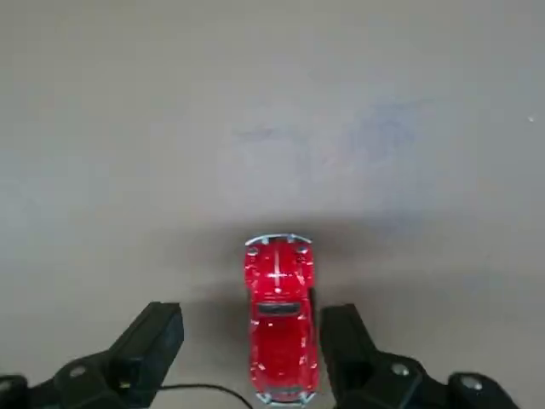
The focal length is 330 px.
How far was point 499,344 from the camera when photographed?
22.0cm

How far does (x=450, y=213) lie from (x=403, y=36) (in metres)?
0.121

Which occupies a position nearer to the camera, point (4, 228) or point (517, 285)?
point (517, 285)

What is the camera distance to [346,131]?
0.724ft

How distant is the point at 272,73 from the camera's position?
223mm

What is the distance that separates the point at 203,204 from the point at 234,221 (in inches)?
0.98

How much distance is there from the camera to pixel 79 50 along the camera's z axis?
232 mm

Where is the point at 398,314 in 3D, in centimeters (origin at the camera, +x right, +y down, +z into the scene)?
(8.4, 7.3, 22.4)

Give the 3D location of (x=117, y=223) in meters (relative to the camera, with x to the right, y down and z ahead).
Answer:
(-0.114, 0.011, 0.236)

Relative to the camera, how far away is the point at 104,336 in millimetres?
242

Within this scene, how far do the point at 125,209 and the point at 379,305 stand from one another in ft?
0.625

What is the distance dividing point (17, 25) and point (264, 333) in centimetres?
27.5

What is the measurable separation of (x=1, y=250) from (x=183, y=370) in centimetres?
16.3

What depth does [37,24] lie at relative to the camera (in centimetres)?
23.4

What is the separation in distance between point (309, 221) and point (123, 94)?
6.26 inches

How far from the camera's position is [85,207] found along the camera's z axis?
23.8cm

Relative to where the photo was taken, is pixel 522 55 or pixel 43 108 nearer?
pixel 522 55

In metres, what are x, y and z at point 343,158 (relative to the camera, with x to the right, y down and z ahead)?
(0.046, -0.034, 0.222)

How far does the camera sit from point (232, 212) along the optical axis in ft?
0.753

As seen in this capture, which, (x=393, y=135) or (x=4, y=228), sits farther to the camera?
(x=4, y=228)

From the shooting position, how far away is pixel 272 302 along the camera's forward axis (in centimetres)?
19.6
